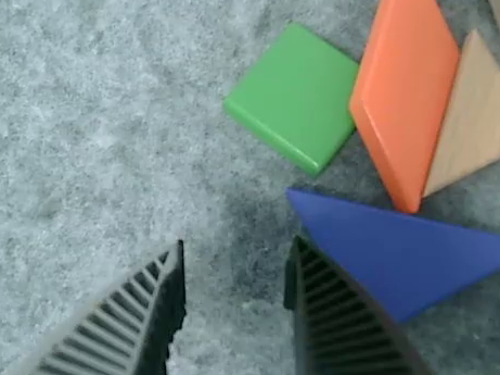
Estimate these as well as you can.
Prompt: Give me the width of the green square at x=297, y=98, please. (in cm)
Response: Around 3.3 cm across.

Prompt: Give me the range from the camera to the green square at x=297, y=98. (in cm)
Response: The depth is 13.2 cm.

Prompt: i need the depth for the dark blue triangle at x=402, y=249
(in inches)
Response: I'd estimate 4.8 in.

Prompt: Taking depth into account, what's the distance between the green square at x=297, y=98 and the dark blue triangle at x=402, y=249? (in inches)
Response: roughly 1.9 in

